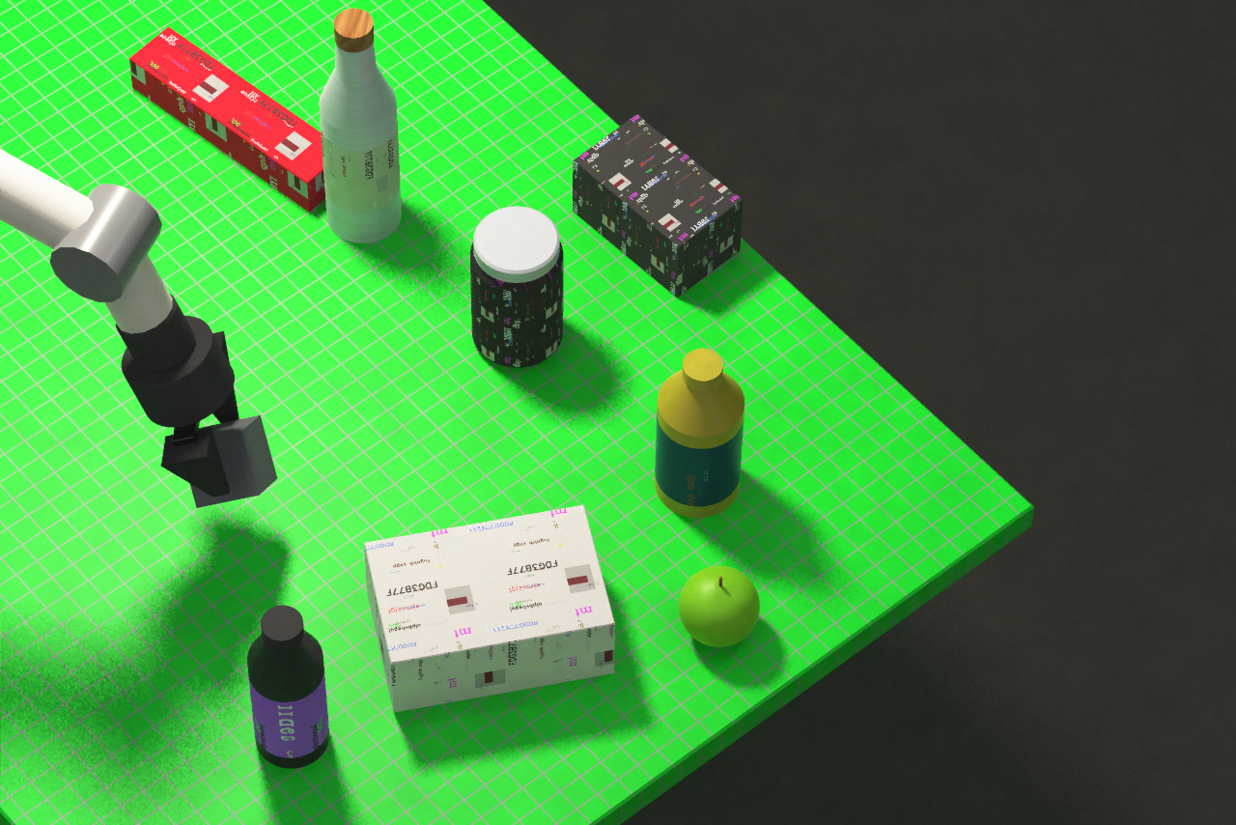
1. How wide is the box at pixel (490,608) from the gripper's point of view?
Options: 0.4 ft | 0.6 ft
0.6 ft
